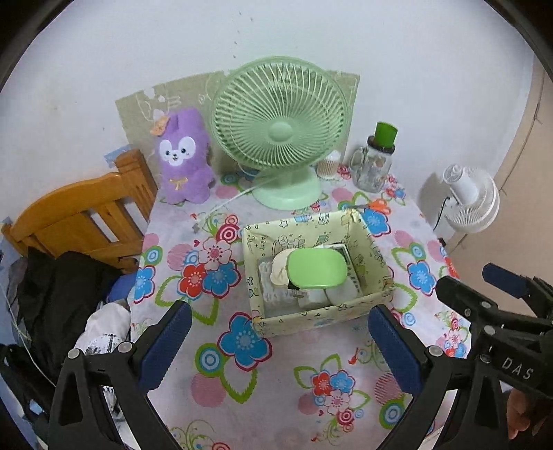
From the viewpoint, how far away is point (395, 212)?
0.49 metres

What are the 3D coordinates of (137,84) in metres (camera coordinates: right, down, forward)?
(-0.317, -0.351, 0.296)

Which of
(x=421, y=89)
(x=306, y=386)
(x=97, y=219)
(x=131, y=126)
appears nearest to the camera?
(x=306, y=386)

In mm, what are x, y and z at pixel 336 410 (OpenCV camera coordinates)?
(88, 256, 240)

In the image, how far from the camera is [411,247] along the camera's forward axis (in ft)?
1.38

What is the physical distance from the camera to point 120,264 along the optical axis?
2.353 feet

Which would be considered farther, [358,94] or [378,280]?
[358,94]

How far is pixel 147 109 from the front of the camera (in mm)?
356

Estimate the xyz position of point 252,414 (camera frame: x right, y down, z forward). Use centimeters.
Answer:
(-4.0, 25.7, 23.8)

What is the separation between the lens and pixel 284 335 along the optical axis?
31.6 cm

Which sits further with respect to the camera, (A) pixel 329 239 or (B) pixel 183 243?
(B) pixel 183 243

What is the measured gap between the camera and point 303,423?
229mm

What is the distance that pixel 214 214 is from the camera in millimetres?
469

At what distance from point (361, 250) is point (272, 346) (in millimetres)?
212

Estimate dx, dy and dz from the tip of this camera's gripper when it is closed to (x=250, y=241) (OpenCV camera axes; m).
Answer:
(-0.044, -0.035, 0.195)

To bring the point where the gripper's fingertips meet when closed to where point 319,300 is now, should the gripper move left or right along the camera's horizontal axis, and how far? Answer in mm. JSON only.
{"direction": "right", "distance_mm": 62}

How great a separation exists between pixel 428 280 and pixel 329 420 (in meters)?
0.34

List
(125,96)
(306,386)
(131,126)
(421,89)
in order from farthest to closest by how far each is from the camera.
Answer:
(421,89) → (131,126) → (125,96) → (306,386)

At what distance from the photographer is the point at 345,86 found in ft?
1.34

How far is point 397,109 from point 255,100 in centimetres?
48.5

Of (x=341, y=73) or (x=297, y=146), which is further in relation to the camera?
(x=341, y=73)

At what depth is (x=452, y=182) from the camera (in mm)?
543

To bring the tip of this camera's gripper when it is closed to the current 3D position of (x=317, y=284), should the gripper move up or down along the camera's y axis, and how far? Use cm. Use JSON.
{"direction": "down", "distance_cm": 2.7}

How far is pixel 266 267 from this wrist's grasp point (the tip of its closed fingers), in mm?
234

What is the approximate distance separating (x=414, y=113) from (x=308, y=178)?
0.43 metres

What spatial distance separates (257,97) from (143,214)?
0.49 m

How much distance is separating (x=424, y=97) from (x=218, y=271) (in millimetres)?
755
